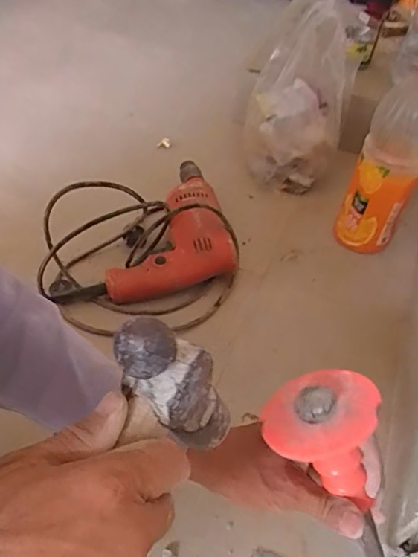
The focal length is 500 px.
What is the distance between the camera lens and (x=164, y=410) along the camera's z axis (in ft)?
0.755

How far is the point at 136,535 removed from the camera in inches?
7.35

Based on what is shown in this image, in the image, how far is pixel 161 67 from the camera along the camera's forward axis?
1107 mm

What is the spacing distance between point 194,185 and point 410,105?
28.4 cm

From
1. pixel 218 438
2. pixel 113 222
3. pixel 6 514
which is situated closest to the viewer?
pixel 6 514

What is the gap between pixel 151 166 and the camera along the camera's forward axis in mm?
858

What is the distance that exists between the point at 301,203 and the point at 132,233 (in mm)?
299

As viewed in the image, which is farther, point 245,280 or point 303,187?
point 303,187

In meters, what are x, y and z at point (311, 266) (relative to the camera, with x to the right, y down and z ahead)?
(0.147, -0.016, 0.735)

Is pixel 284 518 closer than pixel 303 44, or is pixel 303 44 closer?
pixel 284 518

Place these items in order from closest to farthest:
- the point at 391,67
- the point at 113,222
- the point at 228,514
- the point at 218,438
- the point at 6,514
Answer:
the point at 6,514 < the point at 218,438 < the point at 228,514 < the point at 113,222 < the point at 391,67

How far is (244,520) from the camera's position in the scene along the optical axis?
17.95 inches

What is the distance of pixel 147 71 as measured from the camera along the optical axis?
1.094m

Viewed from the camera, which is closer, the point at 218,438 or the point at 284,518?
the point at 218,438

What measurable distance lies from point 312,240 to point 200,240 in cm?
20.4

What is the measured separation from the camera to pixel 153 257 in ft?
2.081

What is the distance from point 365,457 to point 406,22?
1079mm

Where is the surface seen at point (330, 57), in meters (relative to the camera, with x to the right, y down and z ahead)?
(0.175, -0.318, 0.767)

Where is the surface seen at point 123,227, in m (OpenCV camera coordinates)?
(-0.117, -0.068, 0.686)

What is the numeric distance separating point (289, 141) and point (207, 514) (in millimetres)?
560

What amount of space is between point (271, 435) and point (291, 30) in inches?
38.12

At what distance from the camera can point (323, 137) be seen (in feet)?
2.621

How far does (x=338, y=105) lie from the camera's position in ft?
2.600
